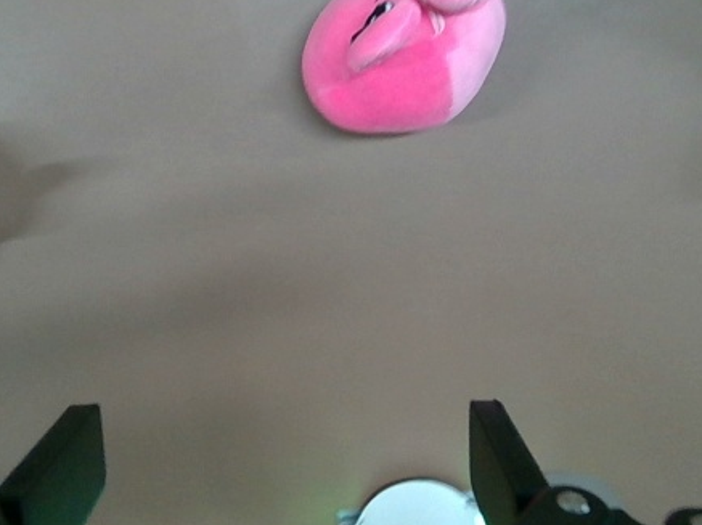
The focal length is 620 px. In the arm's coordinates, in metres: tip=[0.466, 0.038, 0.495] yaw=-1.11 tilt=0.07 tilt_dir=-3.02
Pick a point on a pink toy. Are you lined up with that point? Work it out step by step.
Pink toy: at (404, 56)
Spot straight below the gripper: (324, 156)
Gap right in the image ≈ 0.068 m
Gap up in the image ≈ 0.098 m
Image right, in the arm's axes = (cos(yaw), sin(yaw)) = (cos(-1.11), sin(-1.11)) = (0.445, -0.896)
Image up, in the arm's axes = (-sin(yaw), cos(yaw)) = (0.896, 0.445)
Move = gap right · image right + gap up · image up = 0.068 · (0.445, -0.896) + 0.098 · (0.896, 0.445) = (0.118, -0.017) m
New position = tip + move = (0.466, 0.038) + (0.118, -0.017) = (0.584, 0.021) m
Length of the move = √(0.118² + (-0.017)²) = 0.119 m
Lined up (within 0.02 m)? 0.119 ≥ 0.02, so no
